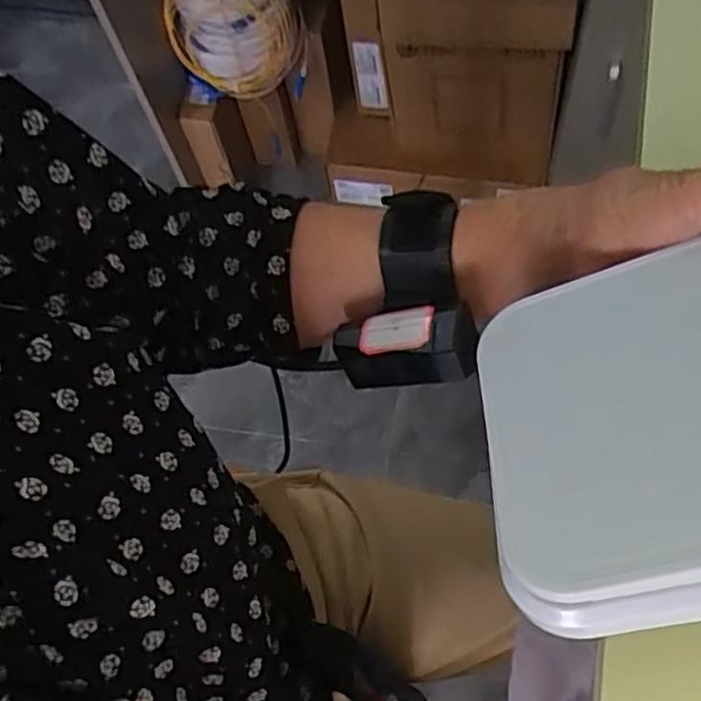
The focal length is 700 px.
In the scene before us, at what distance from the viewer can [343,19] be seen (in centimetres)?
139.5

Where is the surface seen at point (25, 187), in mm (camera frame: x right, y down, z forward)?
(-121, -55, 302)

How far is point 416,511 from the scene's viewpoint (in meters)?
0.557

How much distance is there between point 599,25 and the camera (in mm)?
891

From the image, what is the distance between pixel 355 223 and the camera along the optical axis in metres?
0.369

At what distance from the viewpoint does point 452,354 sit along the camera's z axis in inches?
12.60

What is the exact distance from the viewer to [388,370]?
0.343 meters

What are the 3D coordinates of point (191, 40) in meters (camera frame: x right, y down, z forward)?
(-0.228, -0.443, 1.235)

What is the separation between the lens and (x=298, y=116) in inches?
52.23

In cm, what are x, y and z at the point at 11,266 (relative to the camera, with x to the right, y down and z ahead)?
(-11.6, -2.3, 27.2)

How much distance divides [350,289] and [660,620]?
0.219 m

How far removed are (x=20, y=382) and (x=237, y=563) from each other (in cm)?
11.7

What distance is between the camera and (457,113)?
1208 mm

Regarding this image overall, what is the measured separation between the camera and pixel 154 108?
1298 millimetres

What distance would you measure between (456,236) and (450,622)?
1.002 feet
